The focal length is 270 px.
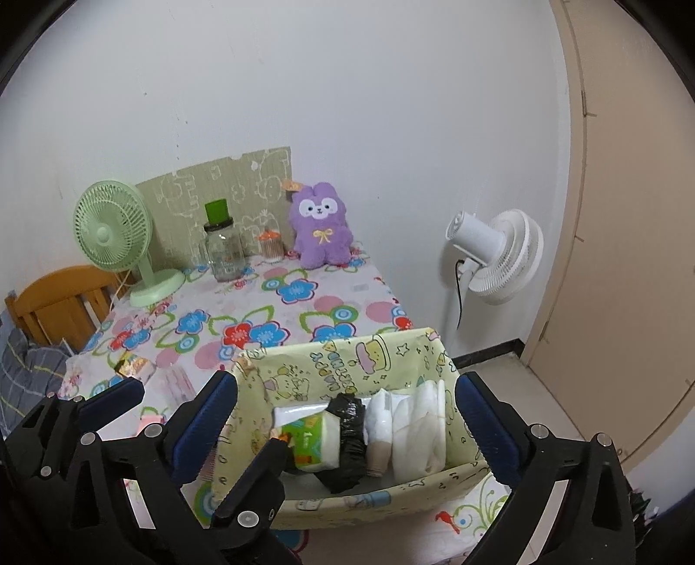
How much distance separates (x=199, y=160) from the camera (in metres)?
0.55

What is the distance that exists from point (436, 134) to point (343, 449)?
2.546ft

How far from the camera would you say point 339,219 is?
0.61 m

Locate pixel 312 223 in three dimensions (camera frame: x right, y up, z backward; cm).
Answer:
(-7.3, 16.8, -58.9)

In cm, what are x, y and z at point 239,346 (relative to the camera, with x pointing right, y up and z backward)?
(-16.7, -7.6, -39.6)

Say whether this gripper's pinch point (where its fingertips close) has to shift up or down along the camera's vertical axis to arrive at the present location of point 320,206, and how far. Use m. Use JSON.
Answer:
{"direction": "up", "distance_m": 0.250}

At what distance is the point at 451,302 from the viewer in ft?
3.12

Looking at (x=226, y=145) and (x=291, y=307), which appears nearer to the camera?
(x=291, y=307)

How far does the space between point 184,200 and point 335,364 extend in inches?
24.85

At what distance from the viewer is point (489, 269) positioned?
2.139 feet

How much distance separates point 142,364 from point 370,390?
1.157ft

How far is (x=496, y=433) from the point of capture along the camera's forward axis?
7.0cm

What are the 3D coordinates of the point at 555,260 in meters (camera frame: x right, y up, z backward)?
(0.909, 0.164, -0.886)

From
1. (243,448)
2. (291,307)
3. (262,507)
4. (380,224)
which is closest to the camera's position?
(262,507)

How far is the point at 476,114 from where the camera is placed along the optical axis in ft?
1.97

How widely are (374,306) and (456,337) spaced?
29.60 inches

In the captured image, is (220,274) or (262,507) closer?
(262,507)

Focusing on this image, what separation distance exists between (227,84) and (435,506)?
0.86 metres

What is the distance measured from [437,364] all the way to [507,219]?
621 mm

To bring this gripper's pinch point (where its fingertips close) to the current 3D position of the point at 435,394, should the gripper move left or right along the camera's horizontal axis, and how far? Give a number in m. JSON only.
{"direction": "right", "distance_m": 0.073}

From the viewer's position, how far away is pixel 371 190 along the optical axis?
0.69 metres

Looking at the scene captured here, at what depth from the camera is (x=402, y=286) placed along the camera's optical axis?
86.8 cm

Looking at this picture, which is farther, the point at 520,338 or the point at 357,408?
the point at 520,338

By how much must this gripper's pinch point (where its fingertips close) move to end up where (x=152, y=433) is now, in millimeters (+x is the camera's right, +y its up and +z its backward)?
(-63, -7, 68)

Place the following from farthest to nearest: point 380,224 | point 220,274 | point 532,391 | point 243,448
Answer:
point 532,391 → point 380,224 → point 220,274 → point 243,448

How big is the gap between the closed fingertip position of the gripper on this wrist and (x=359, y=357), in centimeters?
13.1

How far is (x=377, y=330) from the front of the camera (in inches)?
16.23
